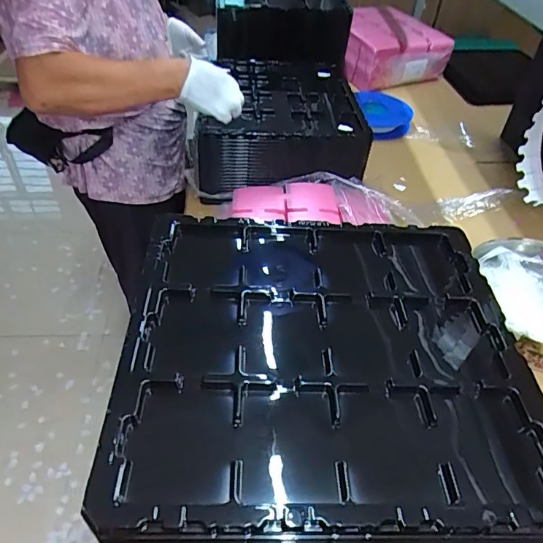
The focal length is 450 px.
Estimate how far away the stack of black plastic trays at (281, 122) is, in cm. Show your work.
Edge pixels: (193, 133), (372, 133)
Real size ≈ 40.4 cm
Apparent size = 372 - 193 = 179 px
Depth = focal length * real size / apparent size = 450 * 40.4 / 179 = 101.6 cm
